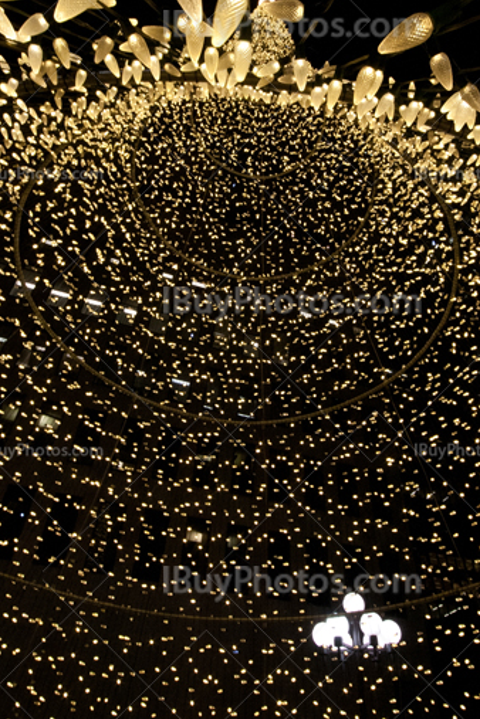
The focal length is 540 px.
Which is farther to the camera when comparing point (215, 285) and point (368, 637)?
point (368, 637)

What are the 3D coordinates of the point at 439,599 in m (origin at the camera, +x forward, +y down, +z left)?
(5.83, 2.49, -2.11)

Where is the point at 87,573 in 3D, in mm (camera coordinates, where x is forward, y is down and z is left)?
(7306, 2687, 1921)

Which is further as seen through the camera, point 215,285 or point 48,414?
point 48,414

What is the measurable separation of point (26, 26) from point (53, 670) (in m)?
7.19

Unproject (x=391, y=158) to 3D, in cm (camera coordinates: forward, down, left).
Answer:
(396, -157, -118)

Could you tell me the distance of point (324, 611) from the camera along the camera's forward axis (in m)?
7.68

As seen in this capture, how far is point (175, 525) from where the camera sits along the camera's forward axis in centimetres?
776

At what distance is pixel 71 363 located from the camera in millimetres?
6399

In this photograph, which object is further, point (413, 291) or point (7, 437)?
point (7, 437)

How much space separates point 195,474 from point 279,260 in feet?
9.58

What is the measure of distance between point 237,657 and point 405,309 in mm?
5087

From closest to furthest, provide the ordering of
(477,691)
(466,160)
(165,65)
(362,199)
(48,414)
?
(165,65), (466,160), (362,199), (477,691), (48,414)

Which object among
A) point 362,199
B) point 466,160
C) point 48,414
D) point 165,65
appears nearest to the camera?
point 165,65

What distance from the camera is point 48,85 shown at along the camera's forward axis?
3.35m

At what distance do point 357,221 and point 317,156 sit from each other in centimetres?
88

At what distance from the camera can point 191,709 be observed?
7028 millimetres

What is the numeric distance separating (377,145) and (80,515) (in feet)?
20.1

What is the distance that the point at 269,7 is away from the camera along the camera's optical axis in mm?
1947

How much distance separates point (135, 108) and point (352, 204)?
2294mm

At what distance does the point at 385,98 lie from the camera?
8.71 feet

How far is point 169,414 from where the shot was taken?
6791 millimetres

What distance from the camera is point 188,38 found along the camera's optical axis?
199 cm
